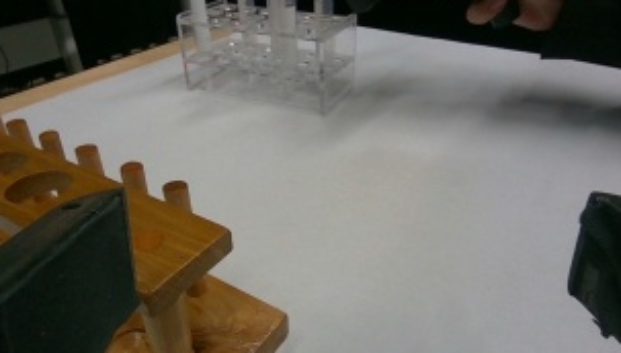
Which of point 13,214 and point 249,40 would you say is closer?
point 13,214

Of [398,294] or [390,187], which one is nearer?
[398,294]

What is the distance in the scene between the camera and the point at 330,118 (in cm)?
40.8

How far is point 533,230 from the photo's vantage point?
270mm

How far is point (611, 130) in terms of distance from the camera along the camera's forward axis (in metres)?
0.380

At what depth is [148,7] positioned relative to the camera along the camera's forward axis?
2443mm

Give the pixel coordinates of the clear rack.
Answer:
[275,56]

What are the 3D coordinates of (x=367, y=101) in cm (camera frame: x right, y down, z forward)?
(5.6, -7.3, 44.0)

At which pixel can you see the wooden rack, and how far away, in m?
(27, 163), 0.175 m

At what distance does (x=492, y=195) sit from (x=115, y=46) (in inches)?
97.07

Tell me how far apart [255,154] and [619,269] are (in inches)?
11.67

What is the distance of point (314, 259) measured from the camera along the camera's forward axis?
0.827 feet

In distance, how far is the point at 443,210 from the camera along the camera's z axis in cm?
28.9

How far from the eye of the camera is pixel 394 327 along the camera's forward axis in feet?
0.692

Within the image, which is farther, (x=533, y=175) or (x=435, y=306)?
(x=533, y=175)

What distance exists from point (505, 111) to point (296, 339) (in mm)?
312

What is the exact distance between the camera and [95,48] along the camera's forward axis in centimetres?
227.5

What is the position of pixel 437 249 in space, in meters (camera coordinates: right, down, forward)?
(0.074, 0.042, 0.257)

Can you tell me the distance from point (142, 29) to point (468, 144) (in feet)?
8.103
